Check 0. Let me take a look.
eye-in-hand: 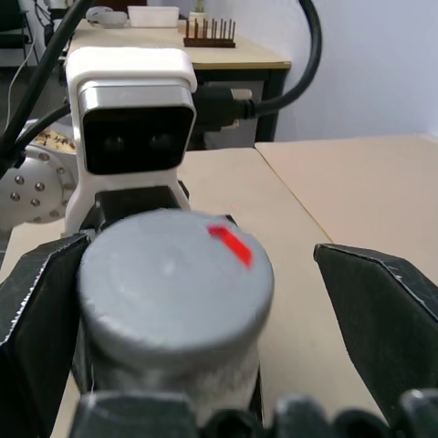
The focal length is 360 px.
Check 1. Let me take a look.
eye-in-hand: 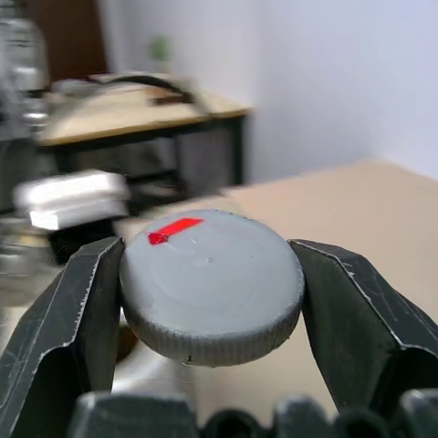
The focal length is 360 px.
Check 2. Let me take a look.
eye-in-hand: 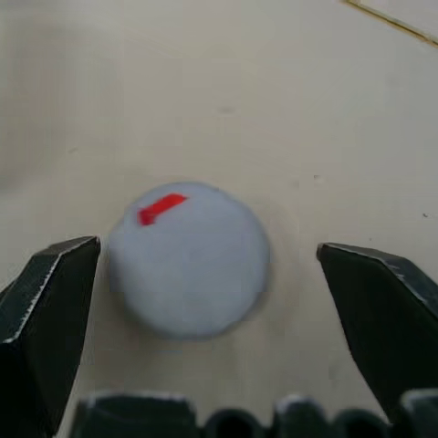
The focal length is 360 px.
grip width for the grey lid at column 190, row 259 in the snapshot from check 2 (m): 0.049
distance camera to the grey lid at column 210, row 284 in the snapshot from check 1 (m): 0.086
